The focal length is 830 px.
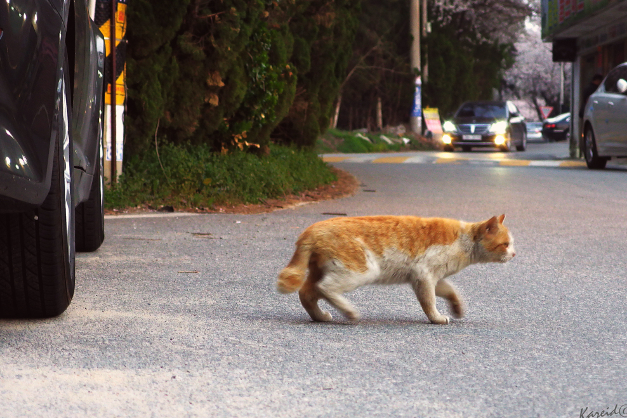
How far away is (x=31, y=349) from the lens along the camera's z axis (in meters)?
3.25

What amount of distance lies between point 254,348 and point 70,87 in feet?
5.33

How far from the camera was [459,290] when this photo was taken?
15.9 ft

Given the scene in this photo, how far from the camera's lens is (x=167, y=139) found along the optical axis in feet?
33.4

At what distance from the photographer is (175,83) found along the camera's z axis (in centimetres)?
961

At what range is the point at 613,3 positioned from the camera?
17003 mm

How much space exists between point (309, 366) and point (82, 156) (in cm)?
192

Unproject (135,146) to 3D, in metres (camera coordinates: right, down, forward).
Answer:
(-2.00, -0.70, 9.35)

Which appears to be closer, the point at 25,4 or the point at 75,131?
the point at 25,4

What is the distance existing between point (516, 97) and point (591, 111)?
60307mm

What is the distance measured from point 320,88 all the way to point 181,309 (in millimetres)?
9752

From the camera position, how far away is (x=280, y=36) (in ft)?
37.1

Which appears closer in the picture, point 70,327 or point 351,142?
point 70,327

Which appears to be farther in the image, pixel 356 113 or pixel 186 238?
pixel 356 113

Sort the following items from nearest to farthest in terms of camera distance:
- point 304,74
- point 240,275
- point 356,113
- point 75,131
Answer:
point 75,131 → point 240,275 → point 304,74 → point 356,113

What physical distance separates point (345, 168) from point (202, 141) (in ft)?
20.0

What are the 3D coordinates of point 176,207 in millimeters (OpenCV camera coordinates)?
(-1445, -13, 8810)

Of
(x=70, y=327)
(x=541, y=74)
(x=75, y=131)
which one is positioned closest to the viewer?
(x=70, y=327)

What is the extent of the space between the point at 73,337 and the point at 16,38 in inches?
49.1

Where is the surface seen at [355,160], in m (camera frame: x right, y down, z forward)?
(0.98, -1.13, 19.29)

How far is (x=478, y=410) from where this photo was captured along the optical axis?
2.66 metres

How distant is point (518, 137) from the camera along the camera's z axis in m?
27.2

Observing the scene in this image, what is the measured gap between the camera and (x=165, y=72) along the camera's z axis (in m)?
9.42
